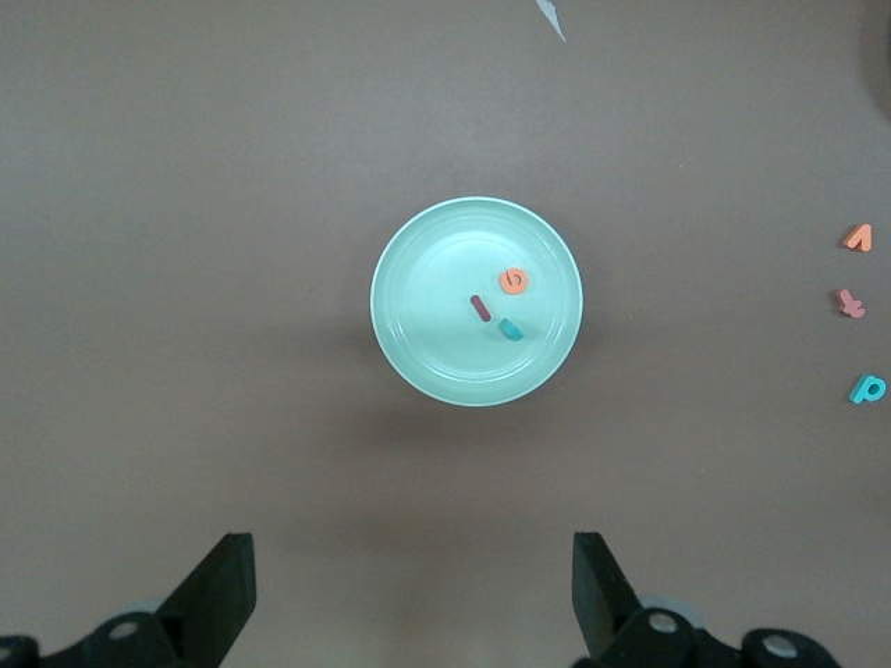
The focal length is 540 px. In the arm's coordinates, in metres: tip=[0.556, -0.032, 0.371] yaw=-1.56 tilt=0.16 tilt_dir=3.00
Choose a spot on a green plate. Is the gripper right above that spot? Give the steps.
Green plate: pixel (450, 253)
Spot straight below the gripper: (447, 312)
Error right in the image ≈ 0.004 m
Error up in the image ≈ 0.057 m
Image right, in the arm's axes = (cos(yaw), sin(yaw)) = (cos(-1.56), sin(-1.56)) = (0.011, -1.000)
Image up, in the arm's axes = (-sin(yaw), cos(yaw)) = (1.000, 0.011)
Move = error right × image right + error up × image up = 0.004 × (0.011, -1.000) + 0.057 × (1.000, 0.011) = (0.057, -0.003) m
Goal = tip + move = (0.556, -0.032) + (0.057, -0.003) = (0.613, -0.035) m
Distance to move = √(0.057² + (-0.003)²) = 0.057 m
Lined up (within 0.02 m)? 0.057 ≥ 0.02, so no
